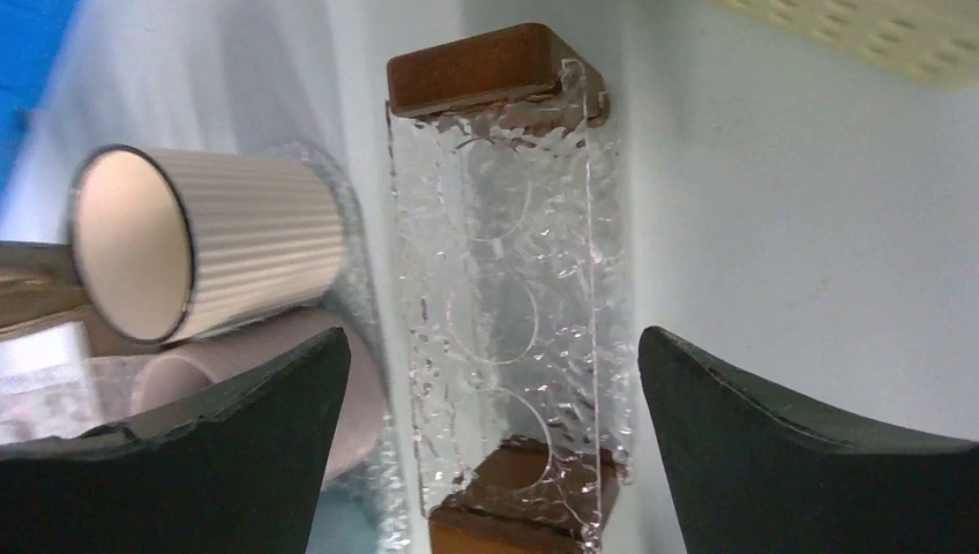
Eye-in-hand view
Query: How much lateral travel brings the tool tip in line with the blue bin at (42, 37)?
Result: I need to move sideways to line up with the blue bin, and the move is 0.331 m left.
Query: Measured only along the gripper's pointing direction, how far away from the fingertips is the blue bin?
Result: Measured along the approach axis, the fingertips are short of the blue bin by 0.285 m.
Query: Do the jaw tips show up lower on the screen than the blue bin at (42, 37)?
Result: Yes.
